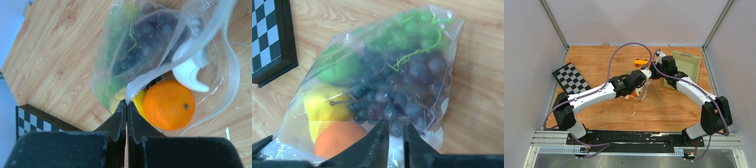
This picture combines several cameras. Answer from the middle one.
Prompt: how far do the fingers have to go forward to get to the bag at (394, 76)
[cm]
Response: 10.9 centimeters

